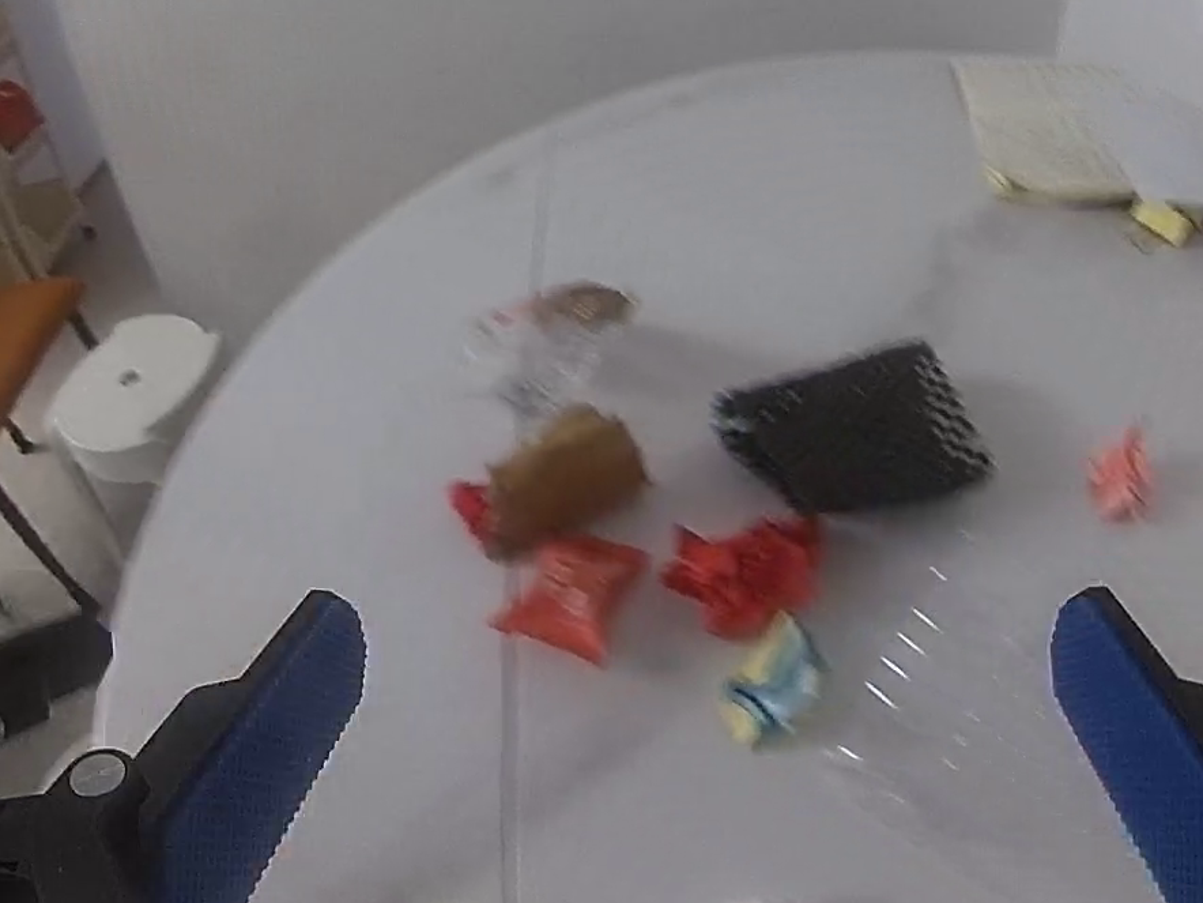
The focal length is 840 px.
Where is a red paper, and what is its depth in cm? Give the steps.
Position in the image: (749, 575)
Edges: (660, 578), (814, 578)
Apparent size = 814 − 660 = 154 px
Actual size ≈ 7.2 cm
Distance = focal length × actual size / apparent size = 840 × 7.2 / 154 = 39.3 cm
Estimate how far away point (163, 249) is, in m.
1.335
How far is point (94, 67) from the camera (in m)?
1.069
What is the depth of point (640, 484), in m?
0.434
